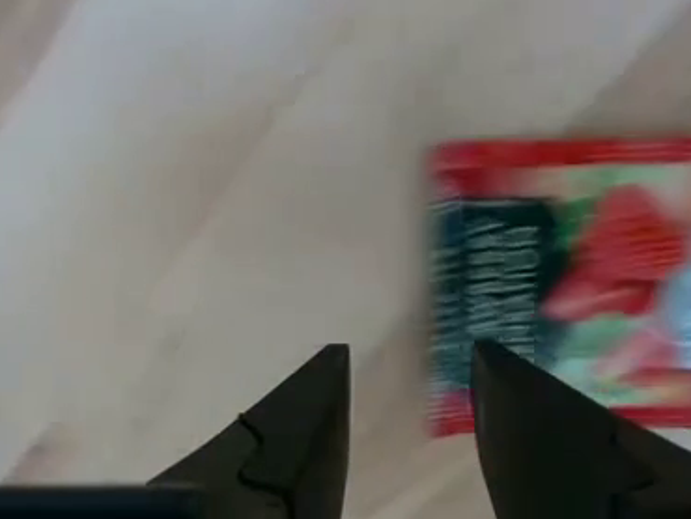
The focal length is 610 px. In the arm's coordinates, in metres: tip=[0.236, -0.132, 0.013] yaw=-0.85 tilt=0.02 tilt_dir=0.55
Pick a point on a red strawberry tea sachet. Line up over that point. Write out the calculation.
Red strawberry tea sachet: at (613, 241)
Going straight down, the gripper lands at: (403, 311)
Gap right in the image ≈ 0.044 m
Gap up in the image ≈ 0.017 m
Image right, in the arm's axes = (cos(yaw), sin(yaw)) = (cos(-0.85), sin(-0.85)) = (0.660, -0.751)
Image up, in the arm's axes = (-sin(yaw), cos(yaw)) = (0.751, 0.660)
Move = gap right × image right + gap up × image up = 0.044 × (0.660, -0.751) + 0.017 × (0.751, 0.660) = (0.042, -0.022) m
New position = tip + move = (0.236, -0.132) + (0.042, -0.022) = (0.278, -0.154) m
Length of the move = √(0.042² + (-0.022)²) = 0.047 m
Lined up to begin with (within 0.02 m)? 0.047 ≥ 0.02, so no
